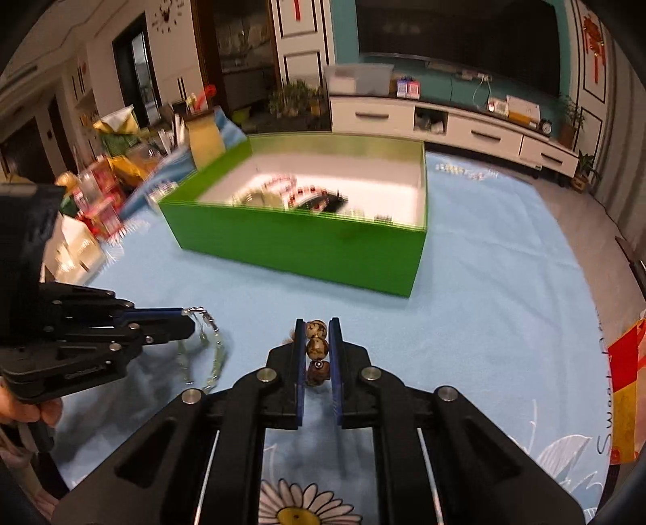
From where this photo was taken, how far away is the surface at 489,219, in cm? Answer: approx. 27.3 cm
For this photo, is the surface at 529,266 or the surface at 330,167 closer to the camera? Answer: the surface at 529,266
The surface at 305,256 is further than the surface at 237,404 by how much, in cm? Answer: approx. 14.6 cm
